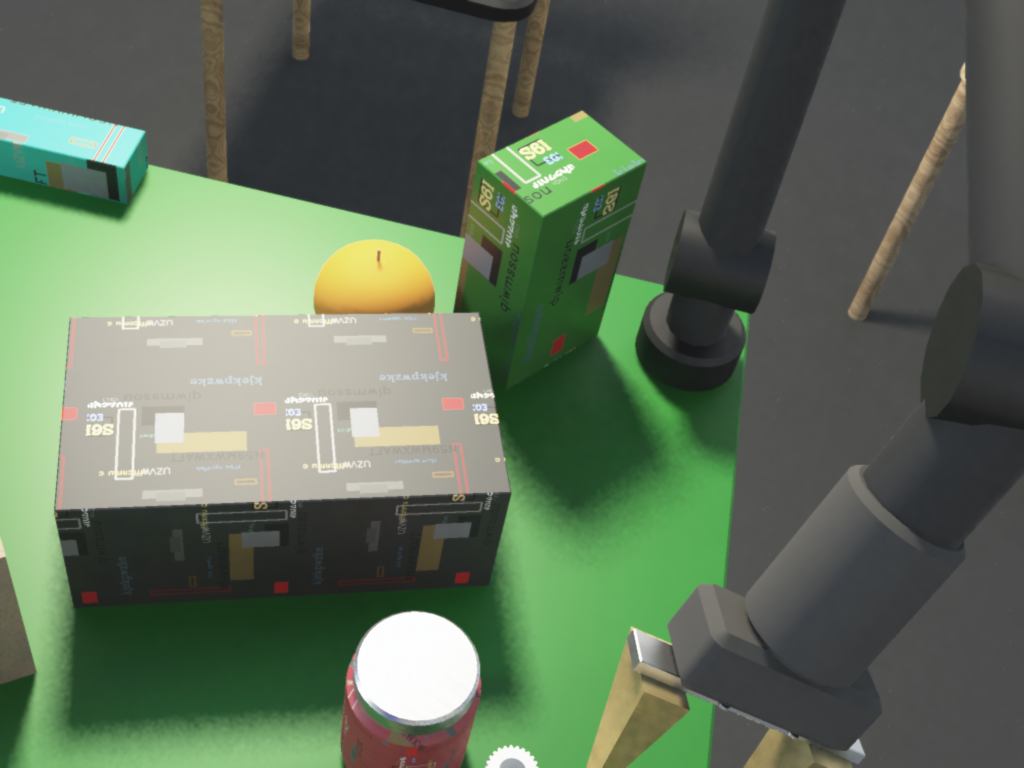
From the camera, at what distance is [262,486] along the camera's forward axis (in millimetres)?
721

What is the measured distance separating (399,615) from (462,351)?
18.4 centimetres

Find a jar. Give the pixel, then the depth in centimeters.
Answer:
[410, 694], 66.1 centimeters

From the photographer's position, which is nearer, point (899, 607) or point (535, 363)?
point (899, 607)

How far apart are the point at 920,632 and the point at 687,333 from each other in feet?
2.96

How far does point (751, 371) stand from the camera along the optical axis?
190.1cm

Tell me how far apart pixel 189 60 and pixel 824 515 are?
1.88m

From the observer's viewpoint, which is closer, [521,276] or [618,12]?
[521,276]

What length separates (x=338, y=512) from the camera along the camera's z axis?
73.2 centimetres

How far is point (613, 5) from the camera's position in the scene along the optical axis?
8.017 ft

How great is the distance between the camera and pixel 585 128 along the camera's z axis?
854 millimetres

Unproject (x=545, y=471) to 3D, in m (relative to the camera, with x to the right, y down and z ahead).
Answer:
(0.022, 0.058, 0.881)

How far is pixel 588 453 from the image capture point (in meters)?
0.90

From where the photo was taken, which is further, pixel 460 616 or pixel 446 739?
pixel 460 616

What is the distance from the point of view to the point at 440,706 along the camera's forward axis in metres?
0.66

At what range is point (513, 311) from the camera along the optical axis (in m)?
0.87

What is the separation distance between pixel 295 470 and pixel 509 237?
20.8 cm

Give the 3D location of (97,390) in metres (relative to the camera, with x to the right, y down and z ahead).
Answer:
(-0.233, 0.004, 0.746)
